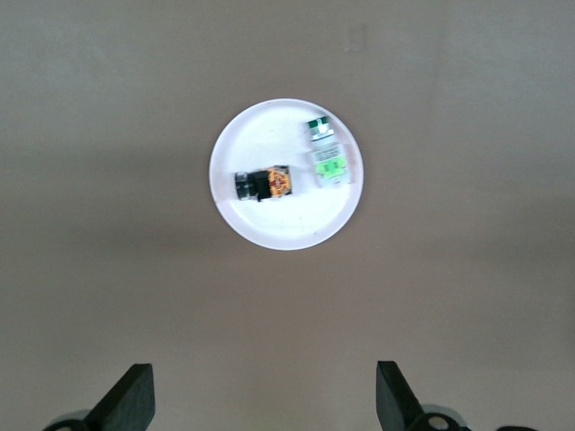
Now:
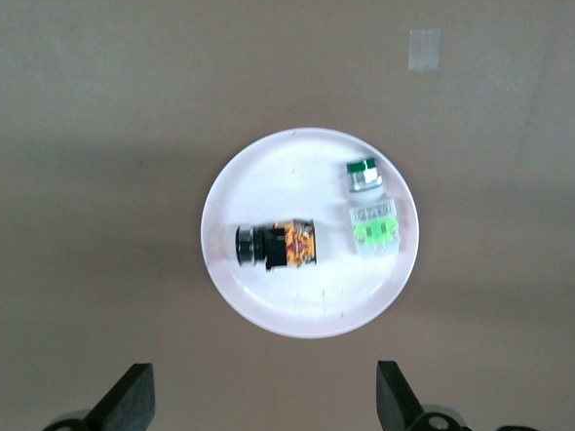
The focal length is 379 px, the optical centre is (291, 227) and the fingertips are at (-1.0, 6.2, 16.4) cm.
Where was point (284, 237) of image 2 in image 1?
[268, 177]
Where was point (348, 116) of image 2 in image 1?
[306, 88]
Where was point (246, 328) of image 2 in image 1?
[246, 247]
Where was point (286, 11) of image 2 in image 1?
[257, 17]
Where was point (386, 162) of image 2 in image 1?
[335, 119]
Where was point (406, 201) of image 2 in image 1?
[352, 146]
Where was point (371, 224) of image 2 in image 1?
[327, 163]
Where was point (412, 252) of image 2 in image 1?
[359, 182]
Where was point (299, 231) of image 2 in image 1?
[278, 172]
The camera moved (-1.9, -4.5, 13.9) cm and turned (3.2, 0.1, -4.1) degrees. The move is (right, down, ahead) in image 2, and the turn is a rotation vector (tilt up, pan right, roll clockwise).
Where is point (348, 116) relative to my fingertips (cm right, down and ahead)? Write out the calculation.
In image 1: (306, 88)
Lens distortion: small
With the camera's turn undone = (306, 88) rotated by (-3.2, -0.1, 4.1) degrees = (314, 113)
Shift in x = 314 - 348 = -34 px
Pixels from centre = 314 - 291 = 23 px
Depth = (focal length * move right - pixels from centre * move ahead) / shift = (379 * (-1.9) - 23 * 13.9) / (-34) = (-720.1 - 319.7) / (-34) = -1039.8 / (-34) = 30.6 cm
Right of the camera = (x - centre x) * depth / focal length = (348 - 291) * 30.6 / 379 = 4.6 cm
Down from the camera = (y - centre y) * depth / focal length = (116 - 227) * 30.6 / 379 = -9.0 cm
From the fingertips = (right, down, depth) - fingertips = (4.6, -9.0, 30.6) - (-1.0, 6.2, 16.4) = (5.6, -15.2, 14.2) cm
Between the fingers? no
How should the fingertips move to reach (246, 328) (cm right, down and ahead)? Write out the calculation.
In image 1: (246, 247)
Lens distortion: small
With the camera's turn undone = (246, 247) rotated by (-3.2, -0.1, 4.1) degrees = (243, 265)
Shift in y = 265 - 328 = -63 px
Pixels from centre = 265 - 227 = 38 px
Depth = (focal length * move down - pixels from centre * move ahead) / shift = (379 * (-4.5) - 38 * 13.9) / (-63) = (-1705.5 - 528.2) / (-63) = -2233.7 / (-63) = 35.5 cm
Right of the camera = (x - centre x) * depth / focal length = (246 - 291) * 35.5 / 379 = -4.2 cm
Down from the camera = (y - centre y) * depth / focal length = (328 - 227) * 35.5 / 379 = 9.5 cm
From the fingertips = (right, down, depth) - fingertips = (-4.2, 9.5, 35.5) - (-1.0, 6.2, 16.4) = (-3.2, 3.3, 19.1) cm
Between the fingers? no
